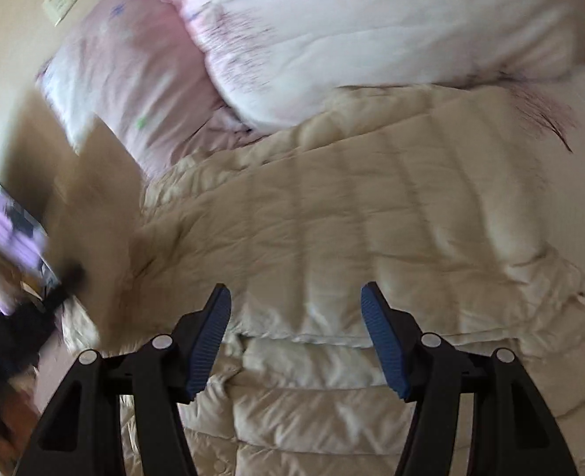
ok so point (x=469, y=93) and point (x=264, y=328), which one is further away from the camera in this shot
Point (x=469, y=93)
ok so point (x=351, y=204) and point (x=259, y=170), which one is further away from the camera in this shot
Point (x=259, y=170)
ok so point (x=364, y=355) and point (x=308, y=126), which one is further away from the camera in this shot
Point (x=308, y=126)
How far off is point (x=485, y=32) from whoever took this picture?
164mm
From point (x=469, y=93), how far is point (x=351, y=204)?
169mm
